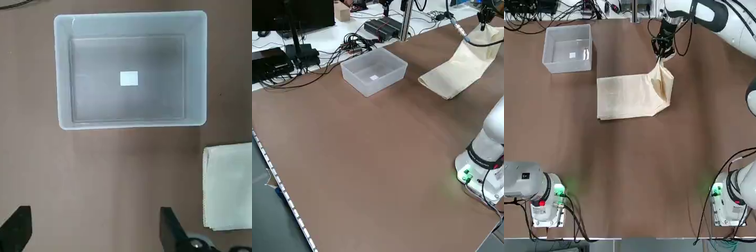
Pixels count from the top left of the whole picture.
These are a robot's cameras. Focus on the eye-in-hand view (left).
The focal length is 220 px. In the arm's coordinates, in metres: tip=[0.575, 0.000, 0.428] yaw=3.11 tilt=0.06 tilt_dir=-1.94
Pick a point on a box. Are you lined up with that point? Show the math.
Box: at (63, 73)
Spot straight below the gripper: (105, 147)
Offset right in the image ≈ -0.096 m
Offset up in the image ≈ 0.179 m
Image right, in the arm's axes = (cos(yaw), sin(yaw)) = (cos(3.11), sin(3.11)) = (-1.000, 0.032)
Image up, in the arm's axes = (-sin(yaw), cos(yaw)) = (-0.032, -1.000)
Move = offset right × image right + offset up × image up = -0.096 × (-1.000, 0.032) + 0.179 × (-0.032, -1.000) = (0.090, -0.182) m
Target = tip + move = (0.575, 0.000) + (0.090, -0.182) = (0.665, -0.182) m
Distance to move = √(0.090² + (-0.182)²) = 0.203 m
Lined up (within 0.02 m)? 0.203 ≥ 0.02, so no
